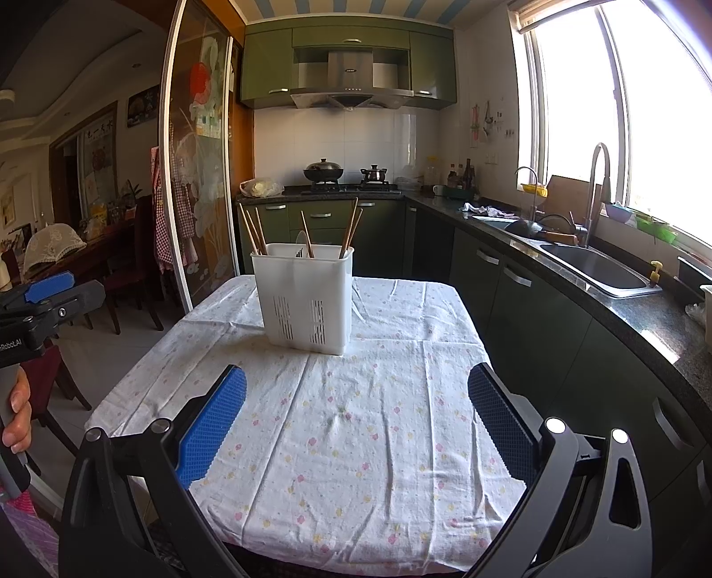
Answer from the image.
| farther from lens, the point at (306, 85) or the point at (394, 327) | The point at (306, 85). |
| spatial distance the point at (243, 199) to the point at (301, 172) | 0.69m. |
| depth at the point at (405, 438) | 0.28m. |
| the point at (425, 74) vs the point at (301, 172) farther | The point at (301, 172). |
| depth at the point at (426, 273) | 1.61m. |
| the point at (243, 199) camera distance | 1.86m. |
